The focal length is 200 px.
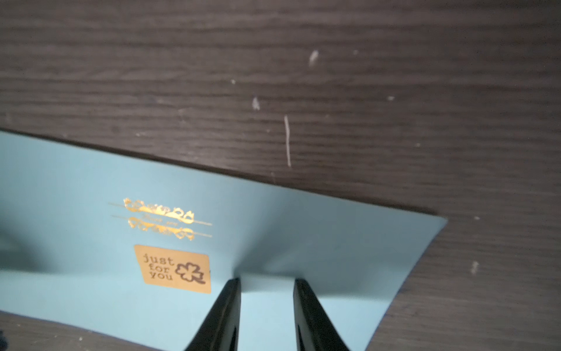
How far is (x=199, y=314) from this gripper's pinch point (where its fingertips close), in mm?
47

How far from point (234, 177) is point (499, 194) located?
0.291 ft

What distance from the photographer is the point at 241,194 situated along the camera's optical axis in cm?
7.4

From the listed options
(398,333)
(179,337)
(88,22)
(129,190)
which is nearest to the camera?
(88,22)

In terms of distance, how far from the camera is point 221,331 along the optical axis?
2.67 inches

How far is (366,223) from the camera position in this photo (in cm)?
7.4

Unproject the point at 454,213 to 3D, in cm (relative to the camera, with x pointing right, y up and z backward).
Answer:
(6.4, -1.2, -6.9)

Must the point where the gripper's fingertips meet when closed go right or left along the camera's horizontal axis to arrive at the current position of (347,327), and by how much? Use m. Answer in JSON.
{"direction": "right", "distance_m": 0.037}

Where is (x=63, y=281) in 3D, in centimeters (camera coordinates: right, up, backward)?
(-11.5, -5.4, -10.7)

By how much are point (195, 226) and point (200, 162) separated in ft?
0.09

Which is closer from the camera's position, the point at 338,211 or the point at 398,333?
the point at 338,211

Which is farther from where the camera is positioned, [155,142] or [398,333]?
[398,333]

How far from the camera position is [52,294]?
114 millimetres

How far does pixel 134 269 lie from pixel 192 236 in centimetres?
4.1

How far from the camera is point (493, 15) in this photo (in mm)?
47

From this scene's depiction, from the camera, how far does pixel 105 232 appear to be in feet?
0.29

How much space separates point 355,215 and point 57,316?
187mm

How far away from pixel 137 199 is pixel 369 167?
0.289ft

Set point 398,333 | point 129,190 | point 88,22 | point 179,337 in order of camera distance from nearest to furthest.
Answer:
point 88,22 → point 129,190 → point 398,333 → point 179,337

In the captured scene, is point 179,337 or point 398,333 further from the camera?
point 179,337

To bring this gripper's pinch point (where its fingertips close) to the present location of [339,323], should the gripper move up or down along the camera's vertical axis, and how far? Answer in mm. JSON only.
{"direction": "down", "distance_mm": 18}

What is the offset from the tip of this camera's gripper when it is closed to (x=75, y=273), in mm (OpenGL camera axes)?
(-105, 3, -8)

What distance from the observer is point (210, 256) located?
8.8 cm

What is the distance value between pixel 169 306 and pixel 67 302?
0.213 feet

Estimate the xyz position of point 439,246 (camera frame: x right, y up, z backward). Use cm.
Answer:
(6.4, -2.5, -7.5)

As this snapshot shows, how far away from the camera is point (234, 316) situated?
0.09m

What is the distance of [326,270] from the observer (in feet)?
0.28
